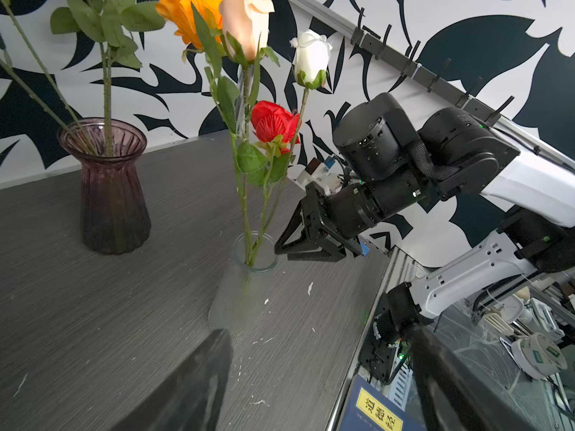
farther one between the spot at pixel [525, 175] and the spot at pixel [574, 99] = The spot at pixel [574, 99].
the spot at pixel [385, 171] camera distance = 23.5 cm.
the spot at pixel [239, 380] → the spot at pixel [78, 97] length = 61.5 cm.
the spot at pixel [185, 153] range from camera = 77.2 cm.
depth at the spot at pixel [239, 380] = 42.3 cm.
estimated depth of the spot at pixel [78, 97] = 55.3 cm.
